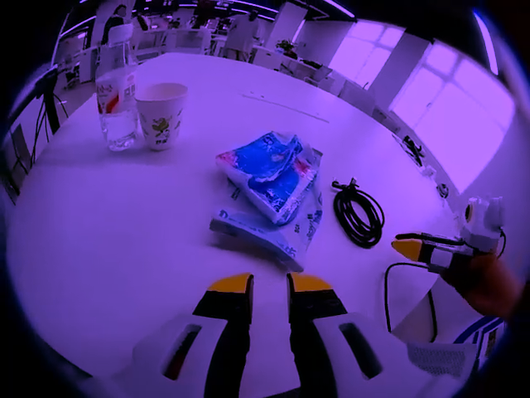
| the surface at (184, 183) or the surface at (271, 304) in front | the surface at (271, 304) |
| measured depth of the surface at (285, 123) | 39 cm |
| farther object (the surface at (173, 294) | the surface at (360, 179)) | the surface at (360, 179) |
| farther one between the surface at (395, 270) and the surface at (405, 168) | the surface at (405, 168) |
